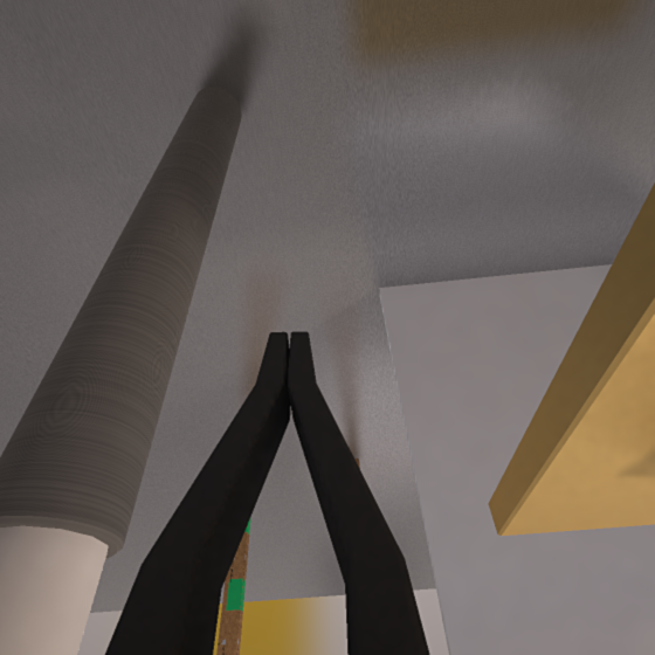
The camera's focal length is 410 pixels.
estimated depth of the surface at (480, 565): 64.1 centimetres.
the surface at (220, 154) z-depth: 60.2 centimetres.
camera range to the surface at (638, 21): 69.4 centimetres.
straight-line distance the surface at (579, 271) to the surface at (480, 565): 80.1 centimetres.
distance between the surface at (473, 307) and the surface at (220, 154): 70.5 centimetres.
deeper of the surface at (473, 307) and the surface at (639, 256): The surface at (473, 307).
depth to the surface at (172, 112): 76.7 centimetres.
